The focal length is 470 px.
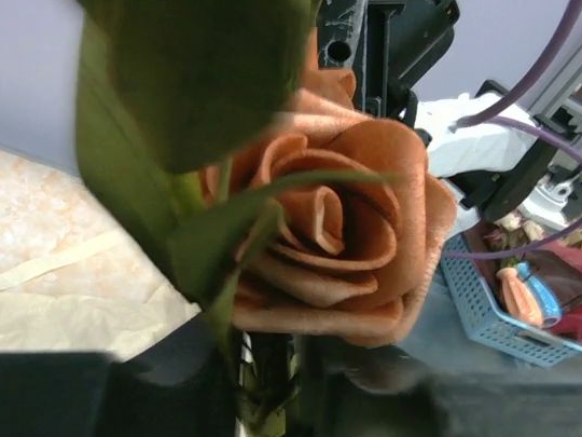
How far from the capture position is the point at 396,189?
7.5 cm

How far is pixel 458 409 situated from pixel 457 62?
2.495 feet

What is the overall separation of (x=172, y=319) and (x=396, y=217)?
1.917ft

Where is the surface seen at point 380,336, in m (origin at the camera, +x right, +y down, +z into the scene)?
(0.015, 0.020, 0.079)

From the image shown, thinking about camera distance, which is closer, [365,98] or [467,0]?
[365,98]

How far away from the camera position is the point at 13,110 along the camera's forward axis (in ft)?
2.435

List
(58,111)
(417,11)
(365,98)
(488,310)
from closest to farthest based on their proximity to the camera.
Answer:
(365,98), (417,11), (58,111), (488,310)

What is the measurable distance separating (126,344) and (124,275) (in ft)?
0.361

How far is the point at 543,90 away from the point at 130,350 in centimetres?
70.6

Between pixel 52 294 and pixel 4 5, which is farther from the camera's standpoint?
pixel 4 5

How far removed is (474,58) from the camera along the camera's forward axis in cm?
70.6

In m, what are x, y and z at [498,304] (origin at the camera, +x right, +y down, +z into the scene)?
(0.378, 0.157, 0.861)

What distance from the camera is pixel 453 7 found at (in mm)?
245

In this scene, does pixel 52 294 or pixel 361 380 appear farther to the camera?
pixel 52 294

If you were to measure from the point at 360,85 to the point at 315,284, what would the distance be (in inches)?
4.74

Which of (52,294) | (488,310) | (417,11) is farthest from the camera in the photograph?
(488,310)

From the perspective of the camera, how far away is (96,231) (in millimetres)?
676

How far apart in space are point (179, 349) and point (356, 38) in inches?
4.93

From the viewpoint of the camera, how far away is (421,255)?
75 mm

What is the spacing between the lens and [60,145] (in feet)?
2.567

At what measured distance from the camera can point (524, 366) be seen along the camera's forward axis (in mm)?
872

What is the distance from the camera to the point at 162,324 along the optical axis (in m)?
0.605

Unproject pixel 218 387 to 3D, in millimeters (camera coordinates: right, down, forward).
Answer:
(-12, 27, 74)
